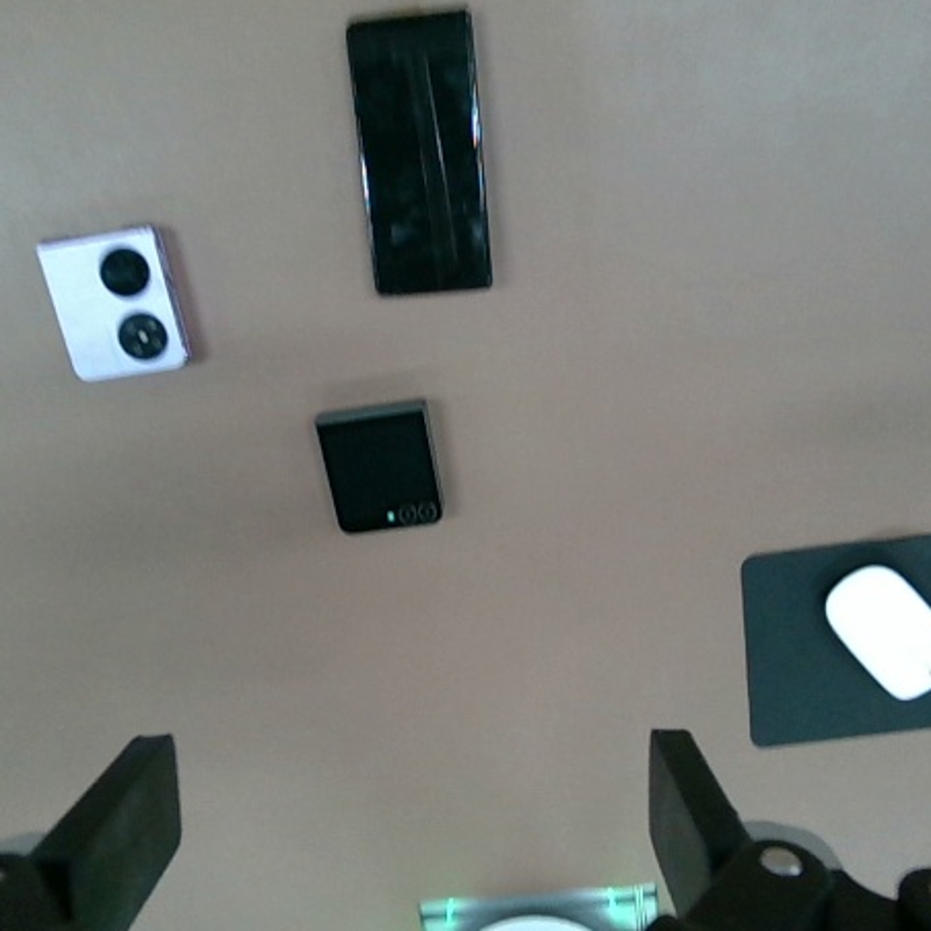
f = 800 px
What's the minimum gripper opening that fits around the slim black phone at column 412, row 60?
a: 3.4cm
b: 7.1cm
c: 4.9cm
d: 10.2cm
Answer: b: 7.1cm
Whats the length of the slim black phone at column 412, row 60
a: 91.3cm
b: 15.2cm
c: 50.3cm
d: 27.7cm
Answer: b: 15.2cm
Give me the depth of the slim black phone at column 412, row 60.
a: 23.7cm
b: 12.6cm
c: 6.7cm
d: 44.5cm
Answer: d: 44.5cm
